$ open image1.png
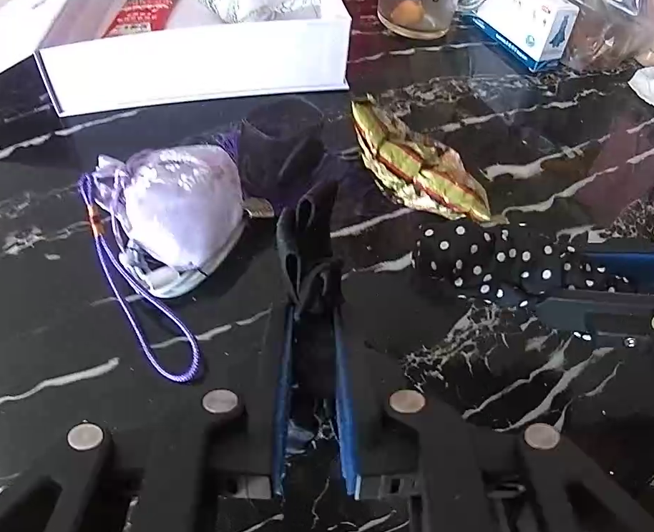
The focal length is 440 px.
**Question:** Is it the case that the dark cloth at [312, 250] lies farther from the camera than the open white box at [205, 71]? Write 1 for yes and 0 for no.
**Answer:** 0

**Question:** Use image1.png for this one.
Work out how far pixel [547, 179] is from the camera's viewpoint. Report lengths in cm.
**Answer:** 28.5 cm

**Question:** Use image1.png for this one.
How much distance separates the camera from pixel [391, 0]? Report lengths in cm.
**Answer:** 34.5 cm

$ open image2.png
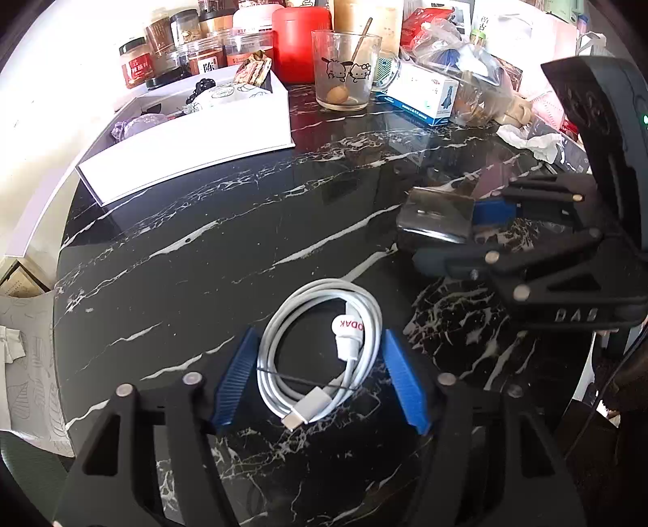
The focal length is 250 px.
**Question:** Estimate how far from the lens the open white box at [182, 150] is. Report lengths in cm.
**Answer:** 19.1 cm

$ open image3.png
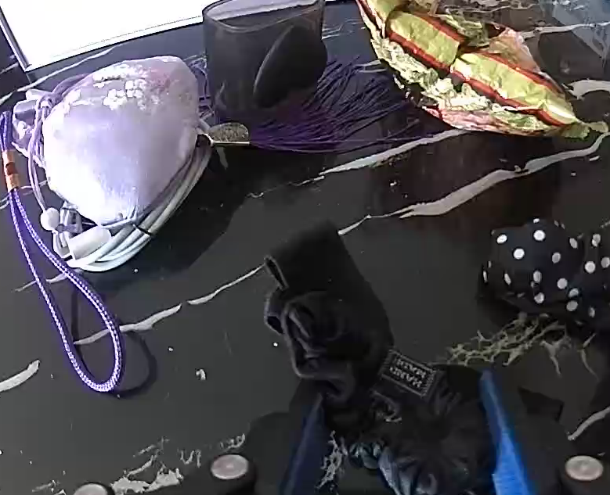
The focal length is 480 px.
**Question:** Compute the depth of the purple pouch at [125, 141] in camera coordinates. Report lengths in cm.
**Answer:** 14.9 cm

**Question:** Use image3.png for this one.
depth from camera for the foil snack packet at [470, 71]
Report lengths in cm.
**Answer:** 13.5 cm

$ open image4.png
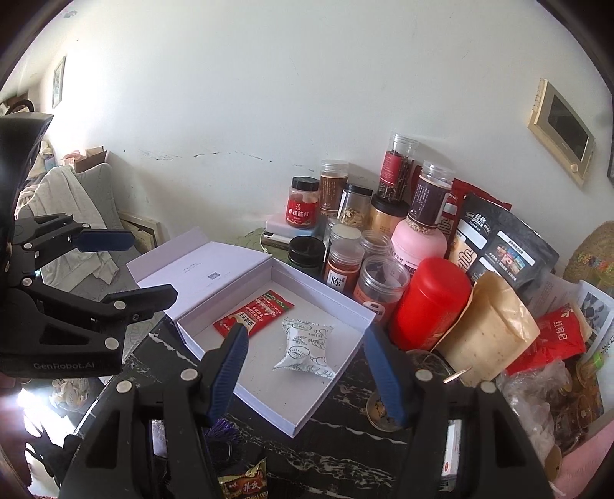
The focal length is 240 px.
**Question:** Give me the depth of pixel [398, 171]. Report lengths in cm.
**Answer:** 40.8 cm

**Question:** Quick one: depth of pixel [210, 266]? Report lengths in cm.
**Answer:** 44.2 cm

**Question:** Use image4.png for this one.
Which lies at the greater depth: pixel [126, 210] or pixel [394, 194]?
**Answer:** pixel [126, 210]

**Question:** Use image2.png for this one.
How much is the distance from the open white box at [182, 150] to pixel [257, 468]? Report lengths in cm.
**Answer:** 25.0 cm

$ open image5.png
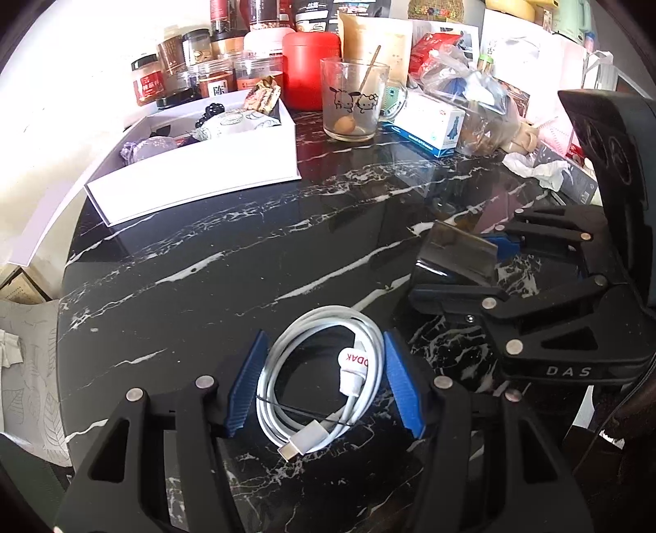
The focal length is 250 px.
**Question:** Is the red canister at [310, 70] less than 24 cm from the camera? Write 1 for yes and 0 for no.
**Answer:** 0

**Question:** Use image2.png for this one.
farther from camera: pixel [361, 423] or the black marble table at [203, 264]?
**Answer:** the black marble table at [203, 264]

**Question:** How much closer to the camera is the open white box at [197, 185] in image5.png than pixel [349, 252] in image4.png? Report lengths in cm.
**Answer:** 18.5 cm

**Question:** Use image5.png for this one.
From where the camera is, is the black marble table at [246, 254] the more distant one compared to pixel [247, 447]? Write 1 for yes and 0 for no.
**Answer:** 1

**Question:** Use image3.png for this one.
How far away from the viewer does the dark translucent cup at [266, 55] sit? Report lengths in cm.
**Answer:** 16.4 cm

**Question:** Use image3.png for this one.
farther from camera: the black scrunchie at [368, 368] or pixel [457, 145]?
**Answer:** pixel [457, 145]

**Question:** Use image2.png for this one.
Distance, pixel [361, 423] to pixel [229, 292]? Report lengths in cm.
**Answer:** 10.5 cm

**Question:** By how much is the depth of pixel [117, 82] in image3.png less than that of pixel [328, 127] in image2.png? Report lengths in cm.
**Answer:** 10.5 cm

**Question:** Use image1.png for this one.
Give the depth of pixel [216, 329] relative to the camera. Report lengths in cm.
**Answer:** 21.1 cm

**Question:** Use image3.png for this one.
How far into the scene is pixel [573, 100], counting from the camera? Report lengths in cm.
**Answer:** 18.8 cm

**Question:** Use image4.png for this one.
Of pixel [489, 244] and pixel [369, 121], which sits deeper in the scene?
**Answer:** pixel [369, 121]

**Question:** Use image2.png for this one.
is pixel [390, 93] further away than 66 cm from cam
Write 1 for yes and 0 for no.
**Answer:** 0

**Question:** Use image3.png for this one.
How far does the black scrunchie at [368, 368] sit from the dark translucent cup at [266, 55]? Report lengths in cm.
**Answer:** 11.4 cm

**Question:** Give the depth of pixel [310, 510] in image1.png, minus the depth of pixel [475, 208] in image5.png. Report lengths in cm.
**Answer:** -6.1 cm

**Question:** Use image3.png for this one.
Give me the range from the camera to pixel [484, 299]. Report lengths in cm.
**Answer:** 14.2 cm

